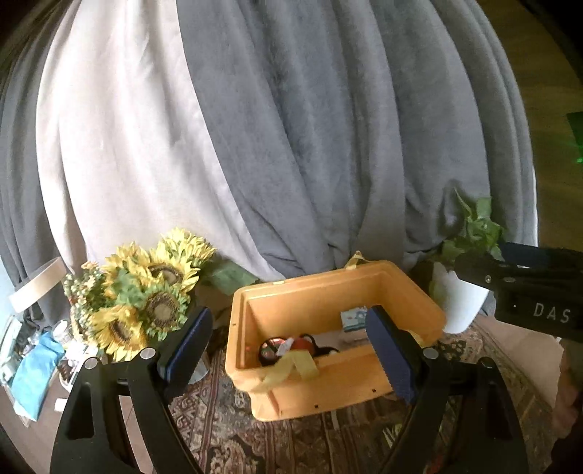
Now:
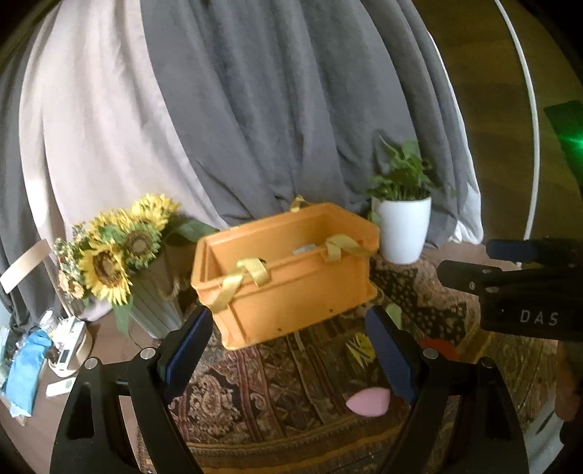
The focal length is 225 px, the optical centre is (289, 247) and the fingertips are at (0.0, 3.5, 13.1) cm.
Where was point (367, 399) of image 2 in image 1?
out of view
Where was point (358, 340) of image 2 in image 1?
[396, 429]
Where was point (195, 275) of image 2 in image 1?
[230, 356]
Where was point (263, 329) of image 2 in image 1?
[299, 404]
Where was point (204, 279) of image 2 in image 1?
[240, 363]
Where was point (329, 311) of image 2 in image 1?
[372, 391]
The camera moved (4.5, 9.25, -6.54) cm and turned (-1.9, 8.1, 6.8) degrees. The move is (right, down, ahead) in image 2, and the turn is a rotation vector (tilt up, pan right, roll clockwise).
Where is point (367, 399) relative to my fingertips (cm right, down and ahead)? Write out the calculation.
Match in image 1: out of view, so can't triangulate
Depth: about 20.9 cm
Right of the camera: about 9.2 cm
Down from the camera: about 17.9 cm
From the fingertips = (right, down, depth) - fingertips = (9.2, 17.9, 20.9) - (0.0, 3.5, 13.1) = (9.2, 14.4, 7.8) cm
Between the fingers? no
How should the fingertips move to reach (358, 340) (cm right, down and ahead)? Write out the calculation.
Match in image 1: (396, 429)
Lens distortion: too large to triangulate
Depth: about 30.1 cm
Right of the camera: about 10.2 cm
Down from the camera: about 13.7 cm
From the fingertips = (right, down, depth) - fingertips = (10.2, 13.7, 30.1) - (0.0, 3.5, 13.1) = (10.2, 10.2, 17.0) cm
Between the fingers? no
